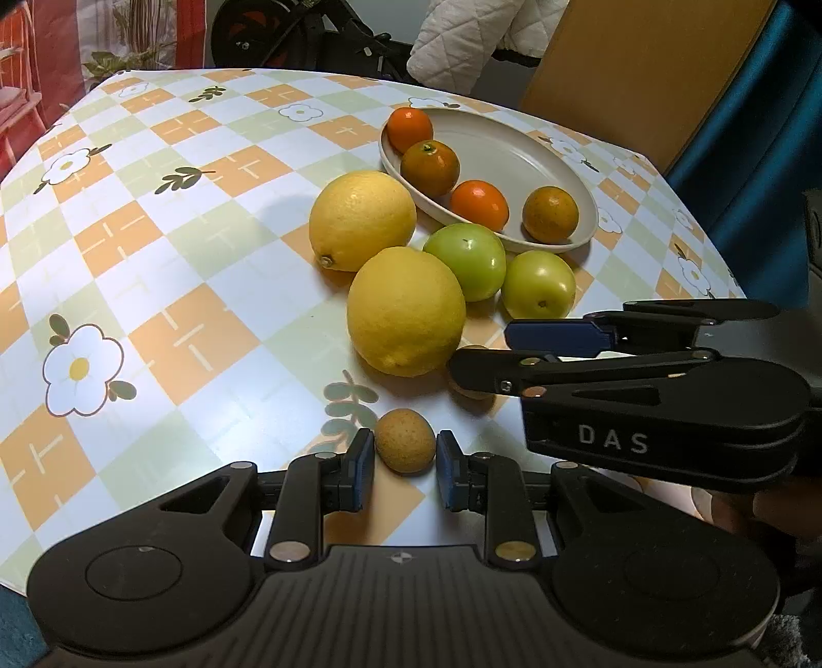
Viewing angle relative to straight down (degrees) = 35
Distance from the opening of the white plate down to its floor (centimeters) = 2.2
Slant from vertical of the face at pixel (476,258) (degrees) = 59
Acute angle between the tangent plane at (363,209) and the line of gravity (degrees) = 66
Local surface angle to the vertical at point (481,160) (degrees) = 87
